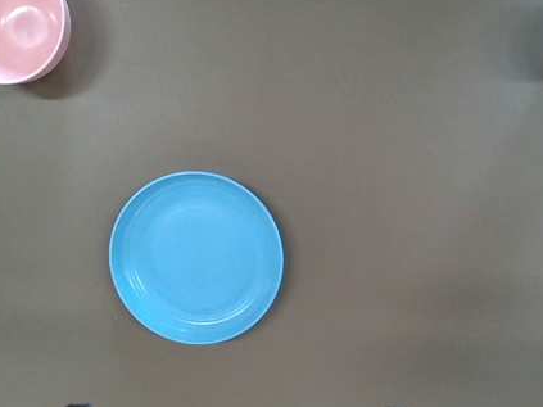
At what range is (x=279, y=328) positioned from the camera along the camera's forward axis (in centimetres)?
58.3

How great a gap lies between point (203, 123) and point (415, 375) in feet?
1.27

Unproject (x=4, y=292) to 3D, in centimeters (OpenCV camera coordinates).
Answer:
(-32.4, 10.8, 59.7)

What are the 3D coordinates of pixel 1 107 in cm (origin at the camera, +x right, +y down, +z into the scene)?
(-31.2, -11.1, 58.3)

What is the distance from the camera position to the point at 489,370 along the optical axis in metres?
0.57

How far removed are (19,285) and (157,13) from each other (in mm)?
358

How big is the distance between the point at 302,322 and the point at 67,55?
1.340 feet

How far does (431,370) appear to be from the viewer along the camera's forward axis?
0.57 metres

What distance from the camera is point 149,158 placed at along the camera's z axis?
0.58 metres

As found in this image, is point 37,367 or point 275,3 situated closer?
point 275,3

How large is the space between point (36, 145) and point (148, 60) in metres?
0.16

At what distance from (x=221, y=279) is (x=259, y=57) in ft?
0.84

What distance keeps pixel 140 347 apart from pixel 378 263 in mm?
302

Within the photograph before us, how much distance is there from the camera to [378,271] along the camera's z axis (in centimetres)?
57.2

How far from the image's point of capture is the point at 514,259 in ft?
1.84

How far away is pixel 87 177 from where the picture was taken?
583 millimetres

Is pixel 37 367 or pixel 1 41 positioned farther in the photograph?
pixel 37 367

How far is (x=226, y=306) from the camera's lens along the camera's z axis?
581 mm

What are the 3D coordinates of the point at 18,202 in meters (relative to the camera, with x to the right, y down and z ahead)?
(-0.299, -0.001, 0.589)

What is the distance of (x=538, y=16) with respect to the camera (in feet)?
1.79
